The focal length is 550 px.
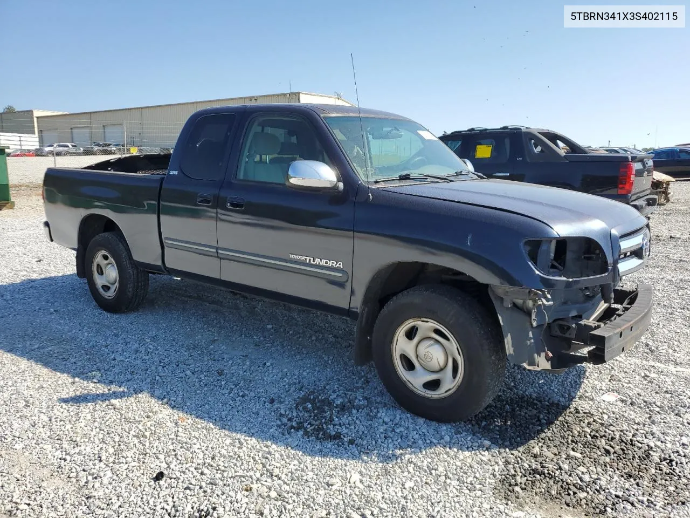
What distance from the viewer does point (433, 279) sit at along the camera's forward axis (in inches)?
145

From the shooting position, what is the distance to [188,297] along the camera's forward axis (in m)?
6.14

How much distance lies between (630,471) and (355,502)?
4.93 feet

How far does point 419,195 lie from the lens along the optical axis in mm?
3469

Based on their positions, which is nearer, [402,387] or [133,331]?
[402,387]

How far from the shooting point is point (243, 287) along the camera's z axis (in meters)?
4.37

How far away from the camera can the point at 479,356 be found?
3.13 m

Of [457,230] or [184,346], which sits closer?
[457,230]

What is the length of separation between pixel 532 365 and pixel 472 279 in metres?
0.69

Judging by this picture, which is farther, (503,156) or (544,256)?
(503,156)

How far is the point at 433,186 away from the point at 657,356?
7.91ft

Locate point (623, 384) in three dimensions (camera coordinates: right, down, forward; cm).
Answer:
(203, 91, 397)

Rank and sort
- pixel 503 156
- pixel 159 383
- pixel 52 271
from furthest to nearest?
pixel 503 156, pixel 52 271, pixel 159 383

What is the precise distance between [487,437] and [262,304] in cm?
316

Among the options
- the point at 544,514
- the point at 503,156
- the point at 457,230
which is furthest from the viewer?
the point at 503,156

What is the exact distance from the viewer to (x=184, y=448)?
313 cm

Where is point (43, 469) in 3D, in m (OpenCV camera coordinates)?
(-1.62, 1.13, 2.93)

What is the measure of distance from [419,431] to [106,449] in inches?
71.9

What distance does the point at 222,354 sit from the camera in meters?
4.54

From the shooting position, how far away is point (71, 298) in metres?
6.11

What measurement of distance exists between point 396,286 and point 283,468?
140 cm

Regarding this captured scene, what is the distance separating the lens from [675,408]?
359 centimetres

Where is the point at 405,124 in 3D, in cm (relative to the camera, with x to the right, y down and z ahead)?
(53, -117, 474)
